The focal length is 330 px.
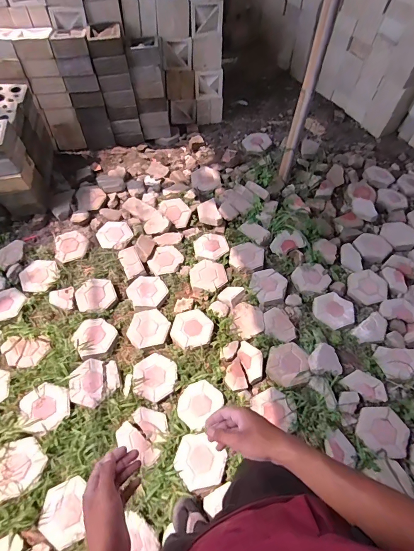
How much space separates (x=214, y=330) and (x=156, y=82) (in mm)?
1679

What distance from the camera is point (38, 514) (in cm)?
119.4

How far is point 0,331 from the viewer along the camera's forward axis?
5.297 ft

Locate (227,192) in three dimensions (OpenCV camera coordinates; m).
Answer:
(0.137, -0.551, 2.177)

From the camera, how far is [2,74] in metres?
1.980

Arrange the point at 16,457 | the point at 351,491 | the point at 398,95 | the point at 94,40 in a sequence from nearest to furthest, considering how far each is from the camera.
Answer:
the point at 351,491
the point at 16,457
the point at 94,40
the point at 398,95

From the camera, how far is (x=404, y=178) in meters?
2.347

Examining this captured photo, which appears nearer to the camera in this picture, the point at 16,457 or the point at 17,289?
the point at 16,457

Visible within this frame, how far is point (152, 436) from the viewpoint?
53.81 inches

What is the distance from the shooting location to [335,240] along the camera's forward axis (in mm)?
2029

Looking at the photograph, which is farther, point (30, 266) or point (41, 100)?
point (41, 100)

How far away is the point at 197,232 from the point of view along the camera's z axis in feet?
6.686

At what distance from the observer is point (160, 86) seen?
2160 mm

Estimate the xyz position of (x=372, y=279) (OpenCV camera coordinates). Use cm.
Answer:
(93.3, 2.2, 184.0)

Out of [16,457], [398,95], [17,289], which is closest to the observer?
[16,457]

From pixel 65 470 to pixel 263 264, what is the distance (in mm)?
1366

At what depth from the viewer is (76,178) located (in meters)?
2.162

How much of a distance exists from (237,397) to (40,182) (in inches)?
66.76

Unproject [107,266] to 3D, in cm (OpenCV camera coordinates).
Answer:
(-56.5, -5.1, 185.7)

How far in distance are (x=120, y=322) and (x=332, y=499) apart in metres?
1.404

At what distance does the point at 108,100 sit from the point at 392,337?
89.02 inches

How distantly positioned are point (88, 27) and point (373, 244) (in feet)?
7.001

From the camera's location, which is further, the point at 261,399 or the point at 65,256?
the point at 65,256
